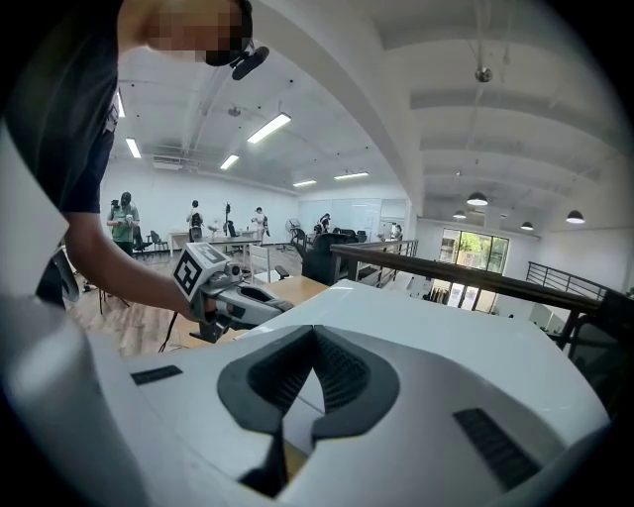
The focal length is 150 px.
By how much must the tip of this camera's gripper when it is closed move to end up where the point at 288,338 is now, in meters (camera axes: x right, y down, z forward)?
(-0.010, 0.003, -0.021)

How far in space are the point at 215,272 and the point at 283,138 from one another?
4.87 metres

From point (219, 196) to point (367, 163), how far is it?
5637 millimetres

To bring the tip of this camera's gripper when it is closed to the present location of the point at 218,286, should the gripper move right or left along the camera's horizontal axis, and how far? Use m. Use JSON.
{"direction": "left", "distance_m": 0.141}

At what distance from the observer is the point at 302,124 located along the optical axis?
10.079 feet

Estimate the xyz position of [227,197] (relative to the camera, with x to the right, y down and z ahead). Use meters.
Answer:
(-3.359, -1.994, 5.034)

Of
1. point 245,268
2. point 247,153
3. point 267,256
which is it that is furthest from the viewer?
point 247,153

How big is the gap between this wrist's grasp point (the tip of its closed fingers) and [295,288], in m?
0.82

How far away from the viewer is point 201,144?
3.42 meters

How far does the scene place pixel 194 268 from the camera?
0.18 meters

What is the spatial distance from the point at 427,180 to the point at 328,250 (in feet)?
20.03

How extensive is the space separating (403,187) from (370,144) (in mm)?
1937

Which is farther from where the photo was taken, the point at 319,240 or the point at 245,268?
the point at 245,268

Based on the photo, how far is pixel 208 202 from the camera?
15.130ft

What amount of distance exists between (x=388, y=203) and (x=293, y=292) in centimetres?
537.8

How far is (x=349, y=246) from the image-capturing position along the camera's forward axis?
3.271ft

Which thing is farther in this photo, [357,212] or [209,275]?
[357,212]

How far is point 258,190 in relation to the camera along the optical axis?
572.1 cm

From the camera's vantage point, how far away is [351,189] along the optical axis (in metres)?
5.49

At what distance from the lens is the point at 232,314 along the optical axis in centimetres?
19.0

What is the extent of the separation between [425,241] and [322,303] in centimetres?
736.9

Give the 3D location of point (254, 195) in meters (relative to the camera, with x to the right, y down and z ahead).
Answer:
(-2.514, -2.220, 5.646)

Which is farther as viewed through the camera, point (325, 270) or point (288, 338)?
point (325, 270)

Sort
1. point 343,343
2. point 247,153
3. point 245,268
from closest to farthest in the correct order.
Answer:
point 343,343 → point 245,268 → point 247,153

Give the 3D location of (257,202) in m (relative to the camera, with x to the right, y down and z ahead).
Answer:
(-2.410, -1.951, 5.755)

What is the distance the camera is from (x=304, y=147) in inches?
166.05

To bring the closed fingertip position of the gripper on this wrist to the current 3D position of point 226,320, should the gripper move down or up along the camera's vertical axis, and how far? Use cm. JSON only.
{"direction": "down", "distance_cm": 6.2}
